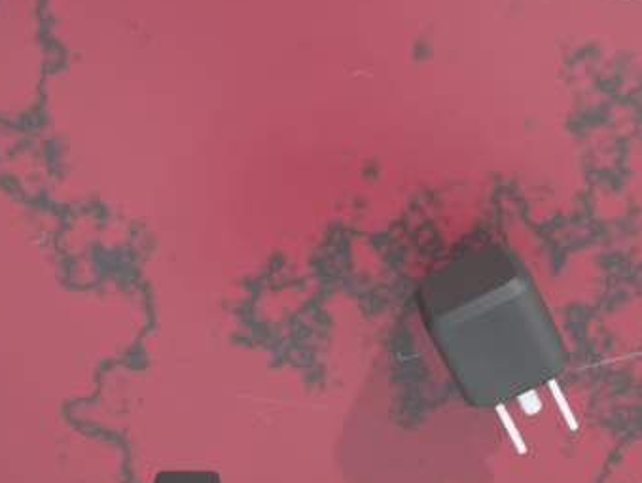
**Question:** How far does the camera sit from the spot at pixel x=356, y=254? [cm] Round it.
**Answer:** 19 centimeters.

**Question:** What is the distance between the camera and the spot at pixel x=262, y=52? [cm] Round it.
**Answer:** 17 centimeters.

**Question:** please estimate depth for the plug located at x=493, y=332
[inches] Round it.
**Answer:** 6 inches.

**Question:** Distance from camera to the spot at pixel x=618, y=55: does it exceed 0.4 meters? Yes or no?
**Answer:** No.

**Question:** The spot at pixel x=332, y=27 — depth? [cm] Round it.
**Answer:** 17 centimeters.

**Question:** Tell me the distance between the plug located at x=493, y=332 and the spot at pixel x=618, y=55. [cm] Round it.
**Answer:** 7 centimeters.

